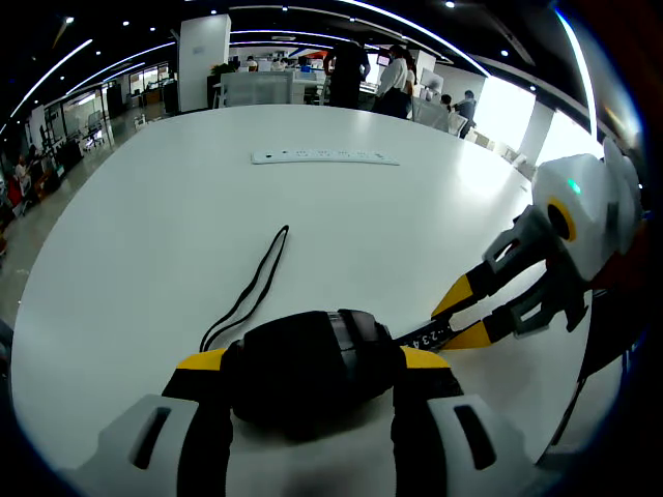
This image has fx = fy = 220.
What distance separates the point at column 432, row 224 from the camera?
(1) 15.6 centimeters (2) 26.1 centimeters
2
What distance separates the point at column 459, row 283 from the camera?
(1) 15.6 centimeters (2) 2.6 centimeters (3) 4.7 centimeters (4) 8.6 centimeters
1
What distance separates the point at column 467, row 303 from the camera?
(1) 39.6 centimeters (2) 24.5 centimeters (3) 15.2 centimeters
3
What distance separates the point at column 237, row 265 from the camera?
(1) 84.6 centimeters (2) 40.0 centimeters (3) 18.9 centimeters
3
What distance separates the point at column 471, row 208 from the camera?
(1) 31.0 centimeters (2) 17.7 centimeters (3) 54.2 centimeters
1
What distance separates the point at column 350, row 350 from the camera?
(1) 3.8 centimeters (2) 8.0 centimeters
2
